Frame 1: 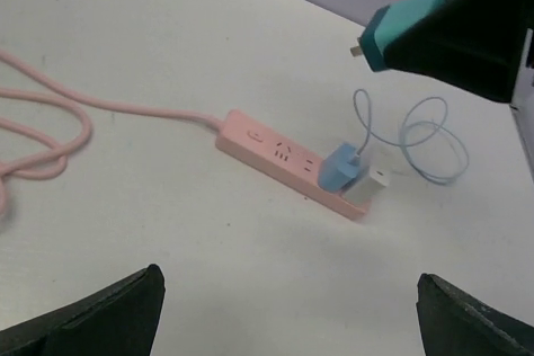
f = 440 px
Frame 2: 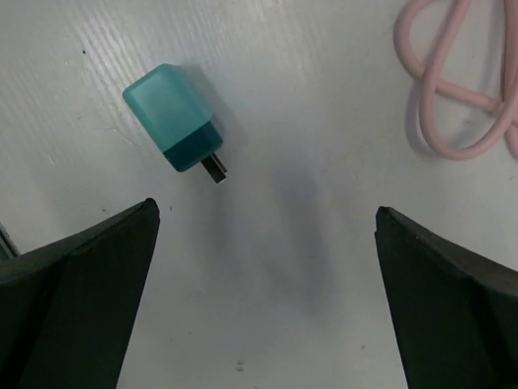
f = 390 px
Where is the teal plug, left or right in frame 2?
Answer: left
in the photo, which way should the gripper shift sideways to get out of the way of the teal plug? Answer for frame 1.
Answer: left
